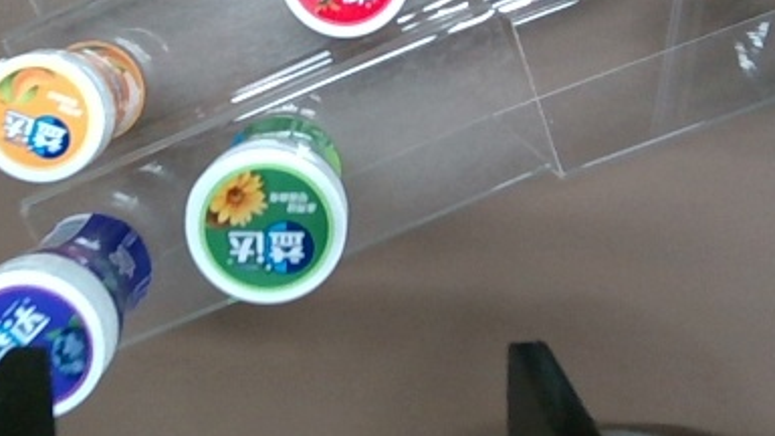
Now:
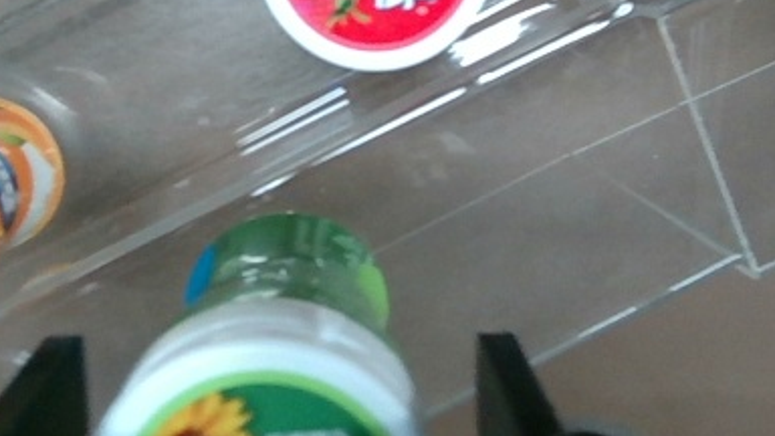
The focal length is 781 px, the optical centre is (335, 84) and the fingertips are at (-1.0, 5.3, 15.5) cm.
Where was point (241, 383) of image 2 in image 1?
[260, 168]
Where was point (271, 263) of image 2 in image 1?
[277, 133]
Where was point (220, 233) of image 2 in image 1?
[248, 125]
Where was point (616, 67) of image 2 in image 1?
[484, 45]
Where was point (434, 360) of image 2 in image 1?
[367, 216]
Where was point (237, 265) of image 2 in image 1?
[258, 135]
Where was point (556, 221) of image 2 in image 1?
[444, 134]
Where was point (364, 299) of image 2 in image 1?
[324, 154]
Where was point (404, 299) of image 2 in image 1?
[352, 177]
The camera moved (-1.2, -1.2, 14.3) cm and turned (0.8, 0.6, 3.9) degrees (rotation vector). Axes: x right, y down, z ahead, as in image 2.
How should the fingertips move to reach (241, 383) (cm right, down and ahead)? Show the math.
Same point in image 1: (260, 168)
Lens distortion: small
With the camera's turn undone = (260, 168) rotated by (-0.8, -0.6, -3.9) degrees = (258, 184)
Parallax in y = 184 - 383 = -199 px
Pixels from centre = 184 - 84 = 100 px
Depth = (focal length * move down - pixels from centre * move ahead) / parallax = (781 * (-1.2) - 100 * 14.3) / (-199) = (-937.2 - 1430) / (-199) = -2367.2 / (-199) = 11.9 cm
Right of the camera = (x - centre x) * depth / focal length = (241 - 335) * 11.9 / 781 = -1.4 cm
Down from the camera = (y - centre y) * depth / focal length = (383 - 84) * 11.9 / 781 = 4.6 cm
Offset = (right, down, depth) - fingertips = (-1.4, 4.6, 11.9) - (-1.0, 5.3, 15.5) = (-0.4, -0.7, -3.6) cm
If I closed now, would that point be between the fingertips? maybe
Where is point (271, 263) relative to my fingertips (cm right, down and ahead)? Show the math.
Same point in image 1: (277, 133)
Lens distortion: small
With the camera's turn undone = (277, 133) rotated by (-0.8, -0.6, -3.9) degrees = (273, 148)
Parallax in y = 148 - 263 = -115 px
Pixels from centre = 148 - 84 = 64 px
Depth = (focal length * move down - pixels from centre * move ahead) / parallax = (781 * (-1.2) - 64 * 14.3) / (-115) = (-937.2 - 915.2) / (-115) = -1852.4 / (-115) = 16.1 cm
Right of the camera = (x - centre x) * depth / focal length = (271 - 335) * 16.1 / 781 = -1.3 cm
Down from the camera = (y - centre y) * depth / focal length = (263 - 84) * 16.1 / 781 = 3.7 cm
Offset = (right, down, depth) - fingertips = (-1.3, 3.7, 16.1) - (-1.0, 5.3, 15.5) = (-0.3, -1.6, 0.6) cm
If I closed now, would that point be between the fingertips? maybe
